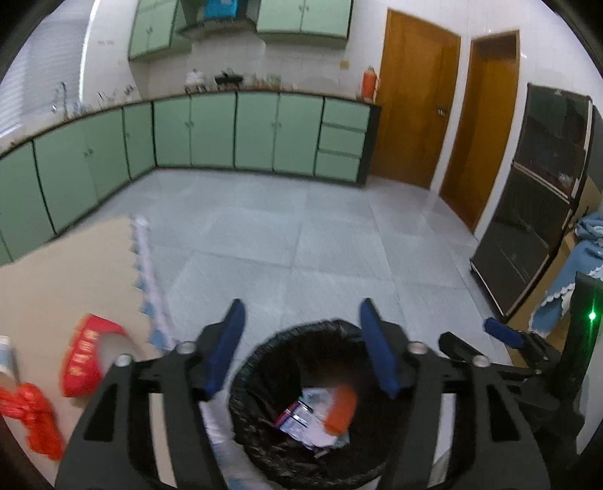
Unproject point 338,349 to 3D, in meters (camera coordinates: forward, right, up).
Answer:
(0.444, 0.072, -0.210)

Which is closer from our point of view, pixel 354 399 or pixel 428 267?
pixel 354 399

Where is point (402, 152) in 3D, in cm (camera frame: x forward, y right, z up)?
(220.1, 106.1, 103.0)

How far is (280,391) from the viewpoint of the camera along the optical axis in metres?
0.43

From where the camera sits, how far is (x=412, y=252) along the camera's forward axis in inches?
49.21

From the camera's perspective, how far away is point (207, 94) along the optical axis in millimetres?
1539

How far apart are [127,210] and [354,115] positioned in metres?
1.85

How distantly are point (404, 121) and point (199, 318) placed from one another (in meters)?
2.46

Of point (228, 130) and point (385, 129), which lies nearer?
point (228, 130)

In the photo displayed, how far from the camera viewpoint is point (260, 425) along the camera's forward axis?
31.0 centimetres

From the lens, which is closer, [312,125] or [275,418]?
[275,418]

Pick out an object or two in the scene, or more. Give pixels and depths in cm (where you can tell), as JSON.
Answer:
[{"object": "black liner", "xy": [264, 347], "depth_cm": 38.5}, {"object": "red paper cup", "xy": [89, 356]}, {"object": "orange foam net", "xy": [341, 409]}, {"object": "dark glass cabinet", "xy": [535, 211]}, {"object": "table", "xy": [57, 271]}, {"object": "red crumpled net", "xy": [32, 418]}]

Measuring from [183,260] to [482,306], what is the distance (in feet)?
4.99

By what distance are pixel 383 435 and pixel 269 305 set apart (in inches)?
24.06

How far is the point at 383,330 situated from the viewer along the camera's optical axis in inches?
3.87

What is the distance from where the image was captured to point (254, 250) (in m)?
1.10

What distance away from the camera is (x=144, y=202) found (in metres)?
1.39

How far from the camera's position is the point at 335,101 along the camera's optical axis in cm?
153.9
